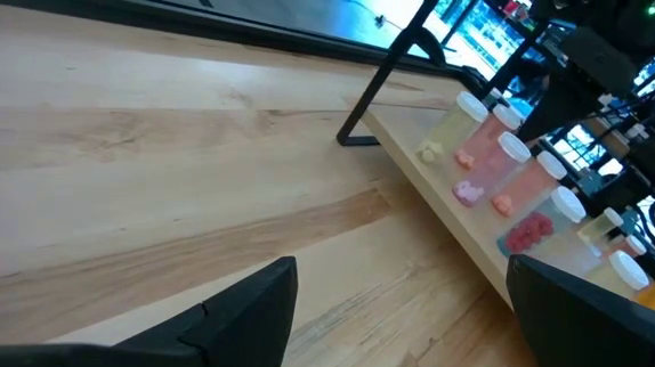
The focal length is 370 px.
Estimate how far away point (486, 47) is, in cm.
342.2
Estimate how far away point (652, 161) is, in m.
0.556
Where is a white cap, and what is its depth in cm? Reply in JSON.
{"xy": [624, 266], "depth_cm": 24.1}
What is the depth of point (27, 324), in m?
0.140
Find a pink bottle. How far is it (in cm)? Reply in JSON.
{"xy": [536, 180], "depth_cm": 30.1}
